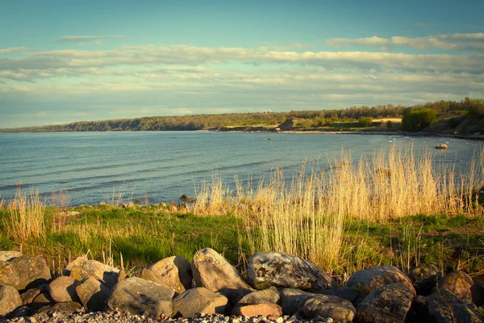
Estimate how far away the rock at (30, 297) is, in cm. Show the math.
Opposite edges: (21, 303), (41, 290)
Physical size ≈ 34.6 cm
Size in pixels = √((41 − 21)² + (303 − 290)²) = 24 px
Focal length ≈ 390 px
Depth = focal length × physical size ÷ size in pixels = 390 × 34.6 ÷ 24 = 562.2 cm
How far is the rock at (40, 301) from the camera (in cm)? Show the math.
Opposite edges: (30, 307), (52, 299)
Physical size ≈ 33.4 cm
Size in pixels = √((52 − 30)² + (307 − 299)²) = 23 px
Depth = focal length × physical size ÷ size in pixels = 390 × 33.4 ÷ 23 = 566.3 cm
